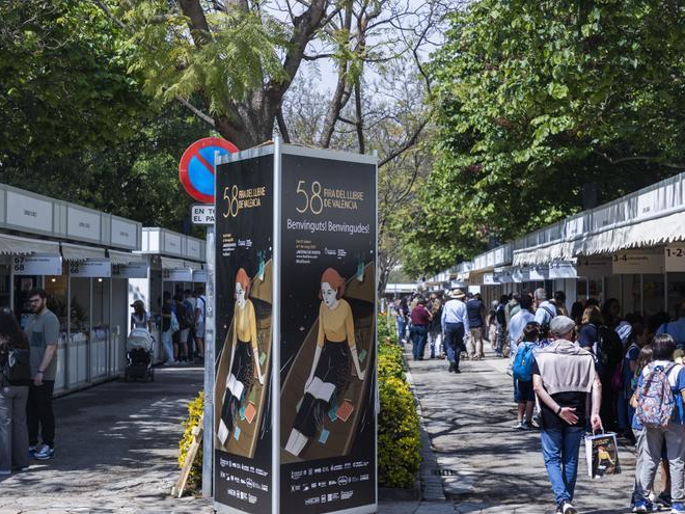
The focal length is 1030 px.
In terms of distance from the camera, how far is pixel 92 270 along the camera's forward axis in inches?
681

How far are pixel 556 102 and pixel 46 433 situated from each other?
8.97 meters

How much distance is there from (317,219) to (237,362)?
47.1 inches

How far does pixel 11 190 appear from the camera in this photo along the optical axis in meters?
14.7

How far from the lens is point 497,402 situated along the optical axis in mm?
16625

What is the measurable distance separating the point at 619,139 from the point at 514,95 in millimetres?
8153

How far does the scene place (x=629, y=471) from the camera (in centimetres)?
1043

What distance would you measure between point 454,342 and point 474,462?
1161cm

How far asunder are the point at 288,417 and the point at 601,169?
66.6 feet

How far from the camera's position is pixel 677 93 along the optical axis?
21449 mm

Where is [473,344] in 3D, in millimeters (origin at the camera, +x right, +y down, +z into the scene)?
(3579, 2377, 27991)

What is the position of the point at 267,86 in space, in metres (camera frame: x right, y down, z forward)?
(-0.77, -1.75, 10.52)

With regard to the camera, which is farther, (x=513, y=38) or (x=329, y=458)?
(x=513, y=38)

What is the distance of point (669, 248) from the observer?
12.6 meters

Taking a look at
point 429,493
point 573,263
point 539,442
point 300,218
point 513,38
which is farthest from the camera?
point 573,263

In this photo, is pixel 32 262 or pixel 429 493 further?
pixel 32 262

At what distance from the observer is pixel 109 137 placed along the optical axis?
18522 millimetres

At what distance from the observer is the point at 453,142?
26987 millimetres

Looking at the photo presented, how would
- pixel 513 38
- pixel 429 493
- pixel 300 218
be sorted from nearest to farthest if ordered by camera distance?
1. pixel 300 218
2. pixel 429 493
3. pixel 513 38

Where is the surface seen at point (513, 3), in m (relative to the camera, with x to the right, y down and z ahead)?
(2.22, -3.29, 13.33)

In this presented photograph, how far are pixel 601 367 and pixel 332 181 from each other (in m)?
5.77

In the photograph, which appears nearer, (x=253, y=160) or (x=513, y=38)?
(x=253, y=160)

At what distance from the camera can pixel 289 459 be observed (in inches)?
278
